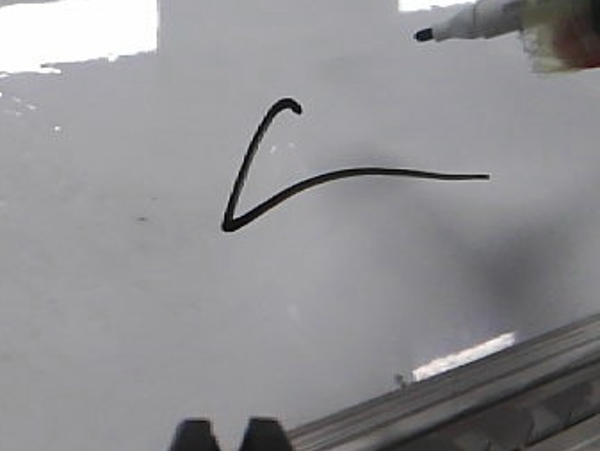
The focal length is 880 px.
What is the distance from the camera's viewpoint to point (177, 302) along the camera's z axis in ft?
1.045

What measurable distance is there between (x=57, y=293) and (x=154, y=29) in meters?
0.116

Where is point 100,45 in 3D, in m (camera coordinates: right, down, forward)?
(-0.076, -0.069, 0.331)

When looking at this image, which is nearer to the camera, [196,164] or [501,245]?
[196,164]

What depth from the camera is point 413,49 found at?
42.2 cm

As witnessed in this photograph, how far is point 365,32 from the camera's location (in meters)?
0.408

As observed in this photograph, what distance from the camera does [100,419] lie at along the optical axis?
11.43 inches

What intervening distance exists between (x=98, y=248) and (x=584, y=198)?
263 mm

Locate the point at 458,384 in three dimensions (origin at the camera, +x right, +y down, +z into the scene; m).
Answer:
(0.066, 0.067, 0.377)

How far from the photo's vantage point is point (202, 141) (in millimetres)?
344

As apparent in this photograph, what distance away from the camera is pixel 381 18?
1.366 feet

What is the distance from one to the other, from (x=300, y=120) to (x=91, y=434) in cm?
15.9

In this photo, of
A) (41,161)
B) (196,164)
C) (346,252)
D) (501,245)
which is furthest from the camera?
(501,245)

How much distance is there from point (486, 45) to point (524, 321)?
14.0 cm

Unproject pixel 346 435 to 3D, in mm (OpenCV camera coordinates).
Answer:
(18, 80, 338)

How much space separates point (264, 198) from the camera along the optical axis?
0.353 meters

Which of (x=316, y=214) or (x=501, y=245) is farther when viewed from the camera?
(x=501, y=245)

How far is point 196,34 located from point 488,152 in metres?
0.157

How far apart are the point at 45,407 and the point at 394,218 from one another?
175 millimetres

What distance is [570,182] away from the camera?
0.456 metres

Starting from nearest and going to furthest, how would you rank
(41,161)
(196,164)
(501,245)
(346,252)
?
(41,161) → (196,164) → (346,252) → (501,245)

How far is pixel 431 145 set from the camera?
41.2 cm
